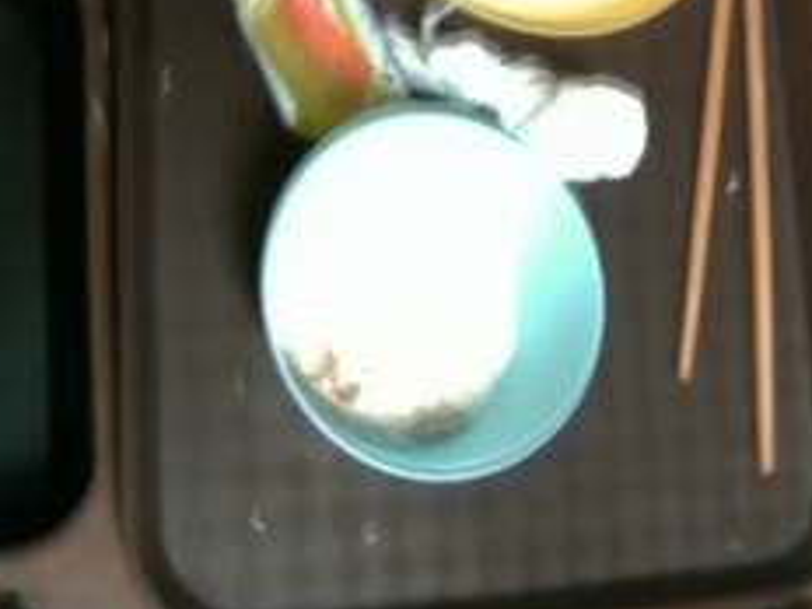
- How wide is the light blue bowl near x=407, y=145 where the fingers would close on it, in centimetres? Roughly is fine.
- 12 centimetres
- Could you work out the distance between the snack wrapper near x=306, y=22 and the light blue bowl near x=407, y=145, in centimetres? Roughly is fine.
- approx 6 centimetres
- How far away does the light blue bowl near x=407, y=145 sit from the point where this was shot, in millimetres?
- Approximately 384 millimetres.
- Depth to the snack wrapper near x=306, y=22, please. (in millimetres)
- 405 millimetres from the camera.
